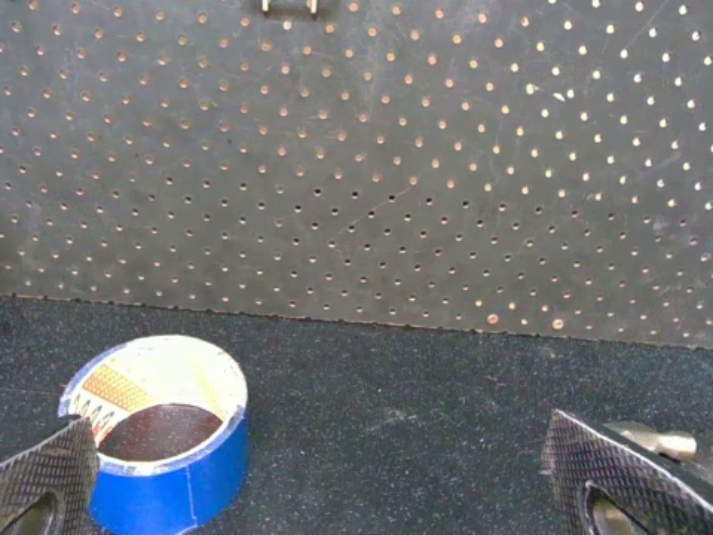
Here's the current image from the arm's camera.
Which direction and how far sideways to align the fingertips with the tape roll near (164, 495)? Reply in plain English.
To line the gripper up with the tape roll near (164, 495), it needs to move 2.8 in to the left.
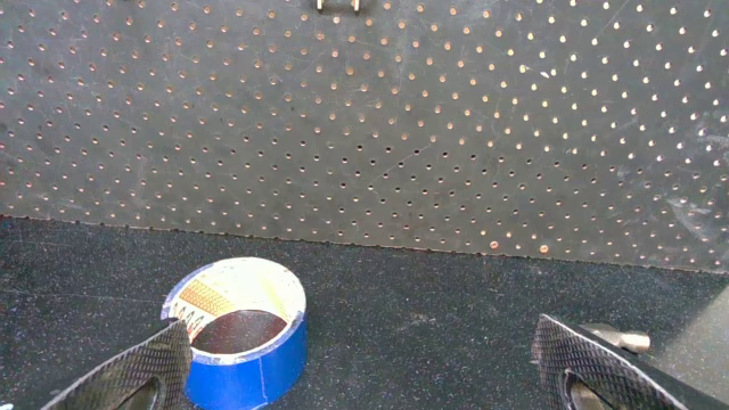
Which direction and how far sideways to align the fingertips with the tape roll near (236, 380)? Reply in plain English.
To line the gripper up with the tape roll near (236, 380), it needs to move 2.9 in to the left.
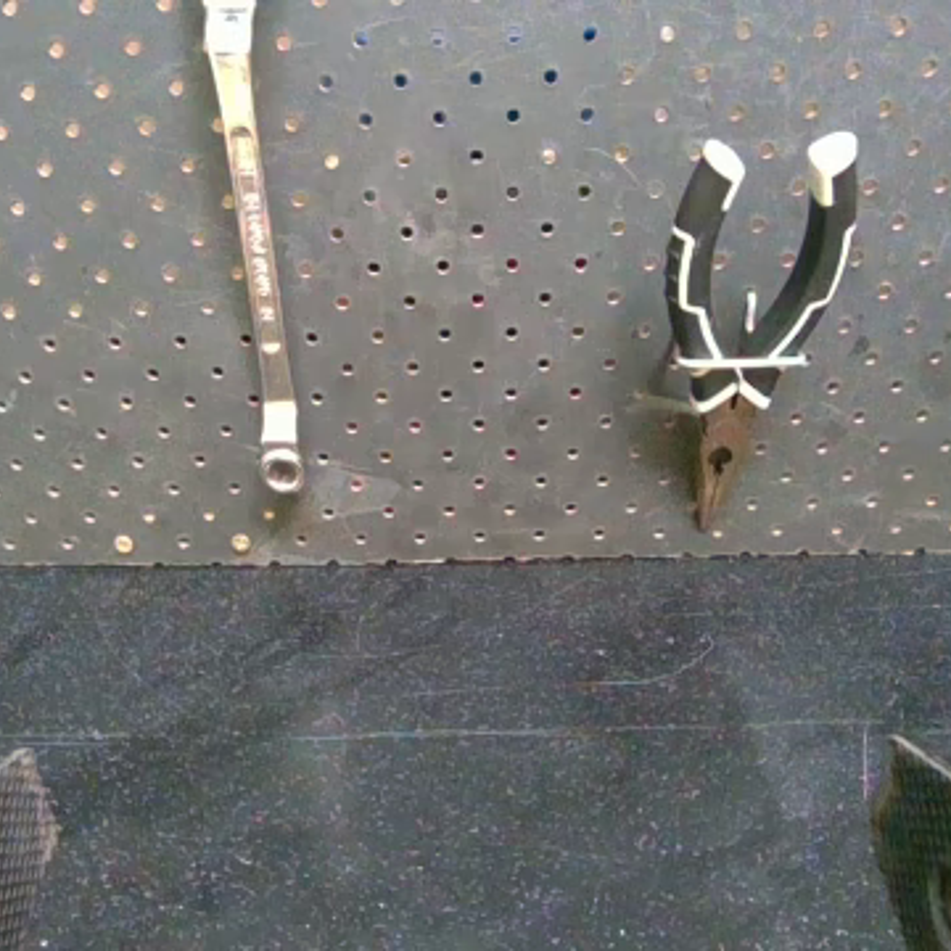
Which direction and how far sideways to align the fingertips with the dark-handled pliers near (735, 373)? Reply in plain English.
To line the gripper up with the dark-handled pliers near (735, 373), it needs to move 3.6 in to the right.
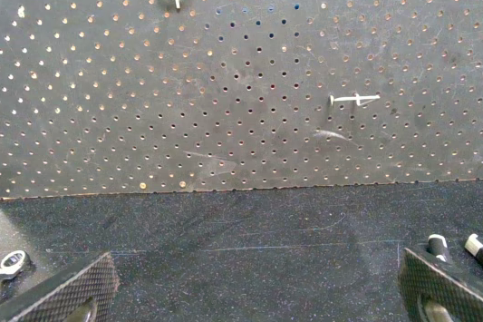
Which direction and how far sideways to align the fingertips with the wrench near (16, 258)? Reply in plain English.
To line the gripper up with the wrench near (16, 258), it needs to move 9.8 in to the left.
